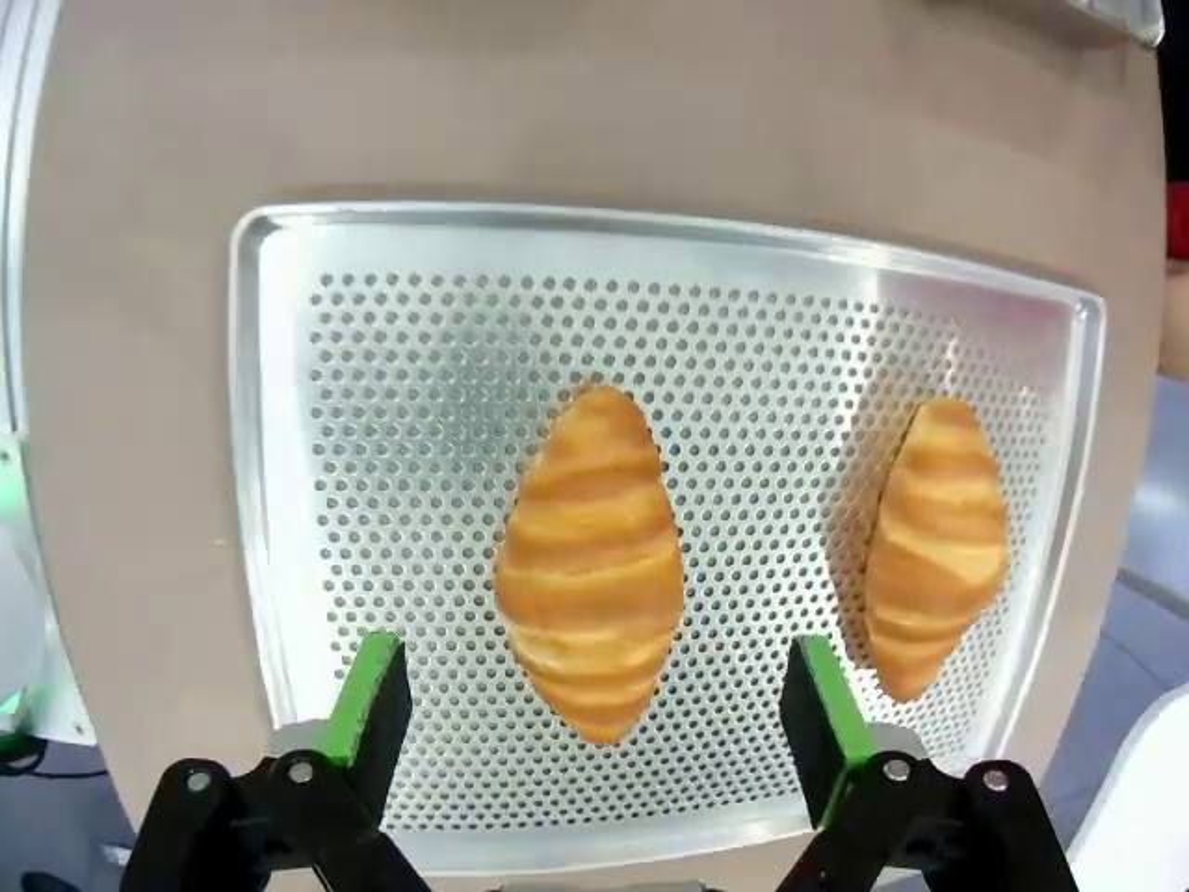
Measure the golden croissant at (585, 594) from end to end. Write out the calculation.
Real span: about 11.4 cm
Edge pixels: (548, 703), (645, 420)
Span in pixels = sqrt((645 - 548)^2 + (703 - 420)^2) = 299 px
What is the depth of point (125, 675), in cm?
24.7
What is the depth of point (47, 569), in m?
0.228
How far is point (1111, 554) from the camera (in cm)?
33.7
